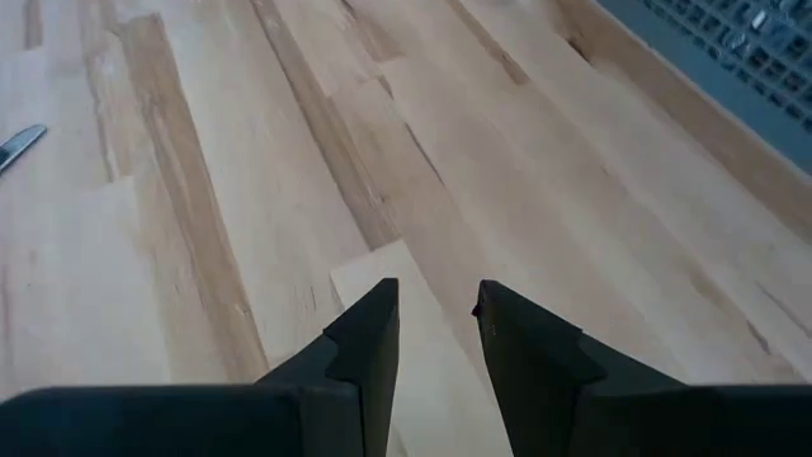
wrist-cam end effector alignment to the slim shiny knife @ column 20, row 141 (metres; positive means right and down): (-0.267, -0.016)
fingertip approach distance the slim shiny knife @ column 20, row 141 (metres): 0.179
